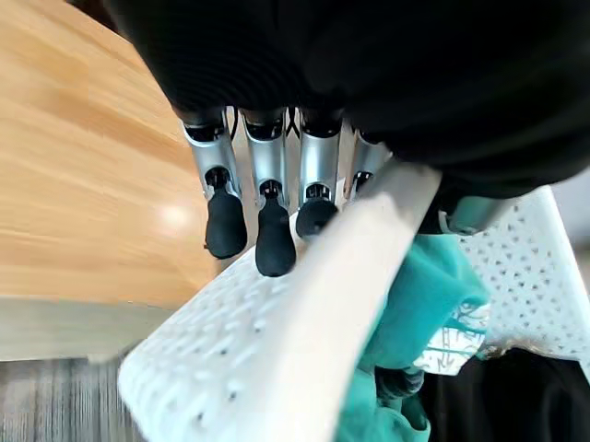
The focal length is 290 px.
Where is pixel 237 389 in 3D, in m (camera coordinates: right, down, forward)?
(-0.020, 0.048, 0.091)

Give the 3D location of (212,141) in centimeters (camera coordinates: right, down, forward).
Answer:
(-3.3, -3.6, 10.6)

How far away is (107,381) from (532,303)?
0.659m

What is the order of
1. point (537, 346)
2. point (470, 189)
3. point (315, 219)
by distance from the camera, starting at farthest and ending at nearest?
point (537, 346)
point (315, 219)
point (470, 189)

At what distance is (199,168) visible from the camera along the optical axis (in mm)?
113

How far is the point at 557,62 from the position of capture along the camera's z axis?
0.045 meters

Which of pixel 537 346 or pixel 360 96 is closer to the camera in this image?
pixel 360 96

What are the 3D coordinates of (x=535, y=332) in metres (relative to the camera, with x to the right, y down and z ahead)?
(0.187, 0.076, 0.232)

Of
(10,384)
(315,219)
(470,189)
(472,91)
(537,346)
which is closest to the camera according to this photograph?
(472,91)

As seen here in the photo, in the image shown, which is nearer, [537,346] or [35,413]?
[537,346]

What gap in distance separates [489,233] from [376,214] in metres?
0.165

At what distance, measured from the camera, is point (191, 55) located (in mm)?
61

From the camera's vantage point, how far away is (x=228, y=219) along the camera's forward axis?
0.353ft

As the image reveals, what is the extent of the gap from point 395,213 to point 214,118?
0.061m

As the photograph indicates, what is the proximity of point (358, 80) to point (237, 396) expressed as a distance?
89mm

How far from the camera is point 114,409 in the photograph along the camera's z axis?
53.0cm

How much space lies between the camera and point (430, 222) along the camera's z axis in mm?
98

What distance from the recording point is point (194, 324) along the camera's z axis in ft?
0.434

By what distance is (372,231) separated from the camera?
0.066 meters

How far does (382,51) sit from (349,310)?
5.1 cm

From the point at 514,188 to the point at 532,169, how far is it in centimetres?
1.1

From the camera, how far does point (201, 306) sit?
14.3 centimetres

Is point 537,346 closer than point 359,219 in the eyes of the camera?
No
